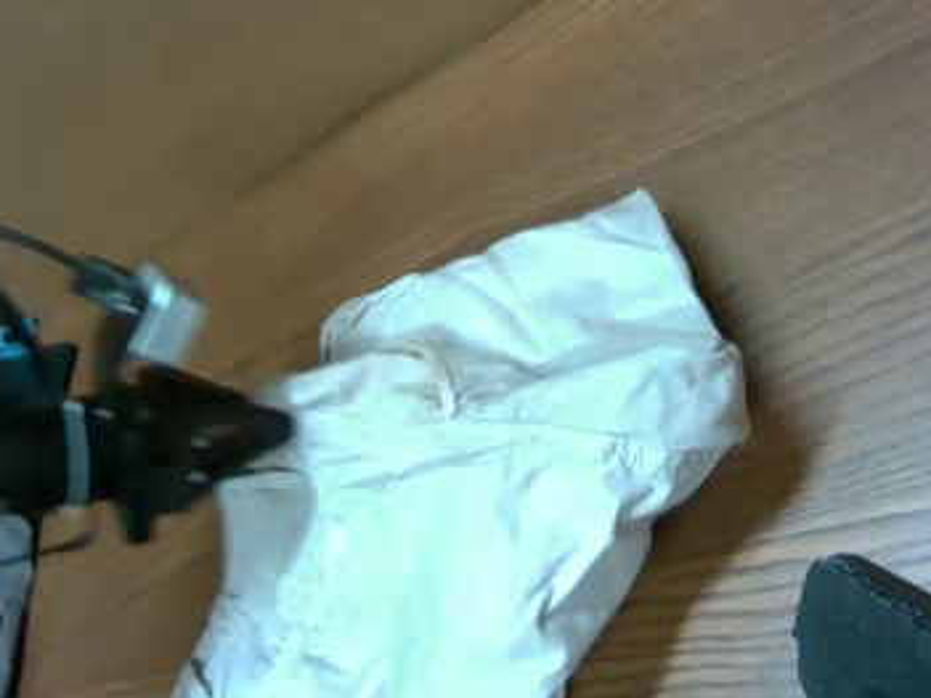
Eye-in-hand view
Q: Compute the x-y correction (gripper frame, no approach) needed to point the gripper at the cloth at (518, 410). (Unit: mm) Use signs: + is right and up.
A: (52, -136)
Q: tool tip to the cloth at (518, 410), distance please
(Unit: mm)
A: 289
